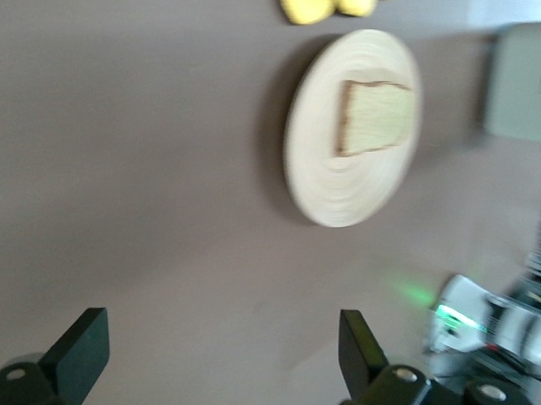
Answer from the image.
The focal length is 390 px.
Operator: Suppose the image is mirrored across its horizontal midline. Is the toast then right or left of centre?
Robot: Right.
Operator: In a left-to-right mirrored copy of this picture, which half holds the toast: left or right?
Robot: Left.
